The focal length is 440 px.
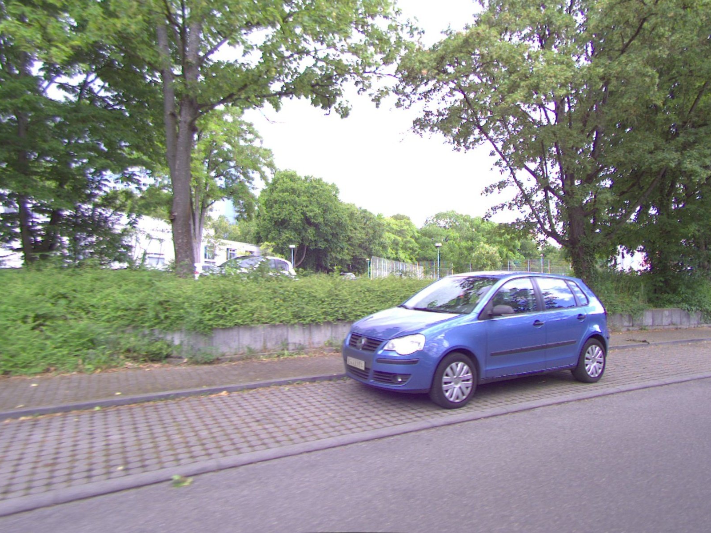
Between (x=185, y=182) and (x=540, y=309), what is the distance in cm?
824

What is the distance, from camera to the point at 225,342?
6740 millimetres

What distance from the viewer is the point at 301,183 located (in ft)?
193

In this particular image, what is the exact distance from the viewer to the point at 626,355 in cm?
769

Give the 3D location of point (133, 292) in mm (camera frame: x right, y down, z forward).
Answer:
(-3739, 423, 7372)

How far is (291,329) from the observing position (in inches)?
284

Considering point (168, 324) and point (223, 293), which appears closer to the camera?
point (168, 324)

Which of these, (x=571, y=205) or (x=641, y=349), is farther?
(x=571, y=205)

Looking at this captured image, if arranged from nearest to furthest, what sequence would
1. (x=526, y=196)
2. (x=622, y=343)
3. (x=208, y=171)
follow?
(x=622, y=343), (x=526, y=196), (x=208, y=171)

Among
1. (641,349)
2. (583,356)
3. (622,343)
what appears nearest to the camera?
(583,356)

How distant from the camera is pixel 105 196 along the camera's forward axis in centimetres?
1253

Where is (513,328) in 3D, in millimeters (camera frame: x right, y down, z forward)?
(1849, 698, 5122)

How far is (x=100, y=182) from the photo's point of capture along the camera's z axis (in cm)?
1031

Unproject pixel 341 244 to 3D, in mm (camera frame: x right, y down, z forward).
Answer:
(-2056, -3025, 62097)

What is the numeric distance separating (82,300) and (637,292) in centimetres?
1319

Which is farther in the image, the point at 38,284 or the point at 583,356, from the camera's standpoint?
the point at 38,284

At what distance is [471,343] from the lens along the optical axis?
4.76 metres

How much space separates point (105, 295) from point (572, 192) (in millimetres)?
10549

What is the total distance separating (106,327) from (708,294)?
1578cm

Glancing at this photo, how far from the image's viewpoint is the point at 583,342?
5.85m

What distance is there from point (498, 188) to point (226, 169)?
27.5 m

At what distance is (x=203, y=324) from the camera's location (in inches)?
259

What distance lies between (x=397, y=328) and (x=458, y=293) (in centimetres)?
137
